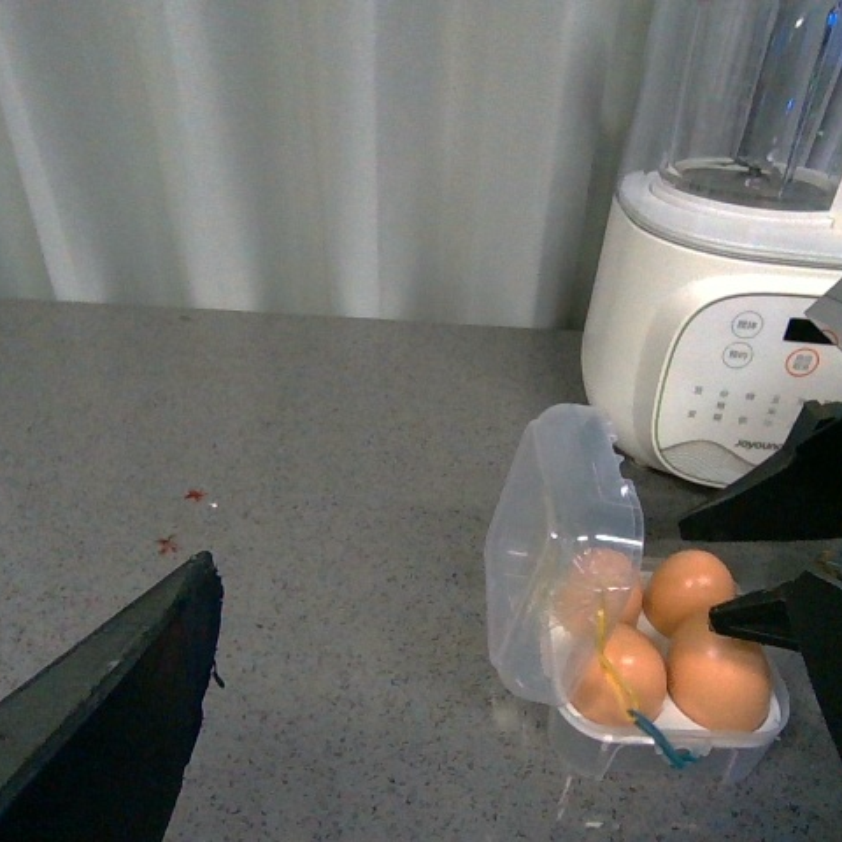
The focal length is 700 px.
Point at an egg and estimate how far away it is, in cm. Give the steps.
Pixel: (692, 583)
Edges: (644, 610), (723, 564)
Size in pixels = sqrt((723 - 644)**2 + (610 - 564)**2) = 91 px
Physical size ~ 4.3 cm
Distance = focal length * physical size / size in pixels = 700 * 4.3 / 91 = 33.1 cm
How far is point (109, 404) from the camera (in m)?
0.535
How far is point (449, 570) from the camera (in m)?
0.402
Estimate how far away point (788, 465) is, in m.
0.275
